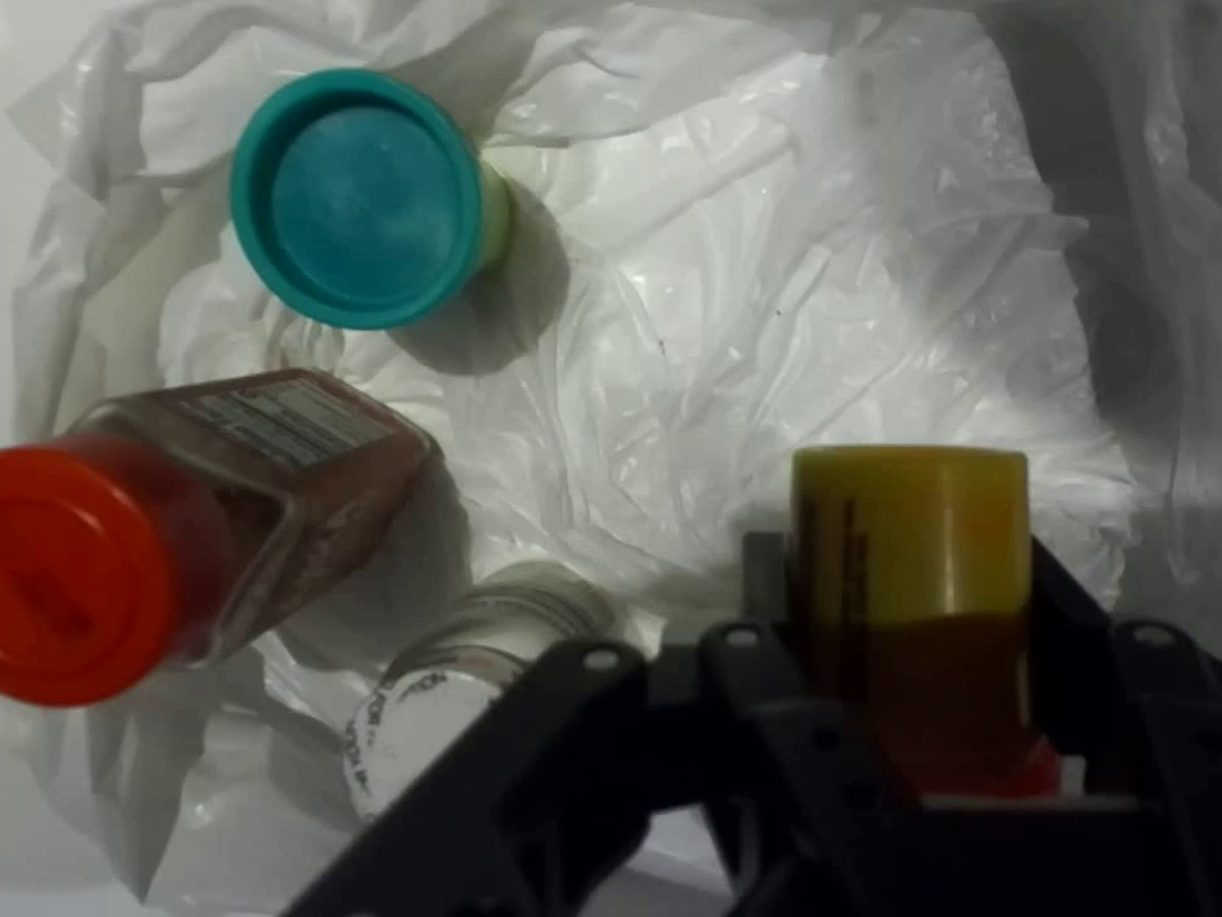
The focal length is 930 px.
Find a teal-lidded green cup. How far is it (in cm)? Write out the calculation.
Pixel: (371, 201)
Edges: (270, 97), (443, 302)
Apparent size = √((443 − 270)² + (302 − 97)²) = 268 px
Physical size ≈ 5.2 cm
Distance from the camera = focal length × physical size / apparent size = 930 × 5.2 / 268 = 18.0 cm
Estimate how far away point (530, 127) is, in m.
0.23
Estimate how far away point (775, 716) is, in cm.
10.0
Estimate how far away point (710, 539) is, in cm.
24.5
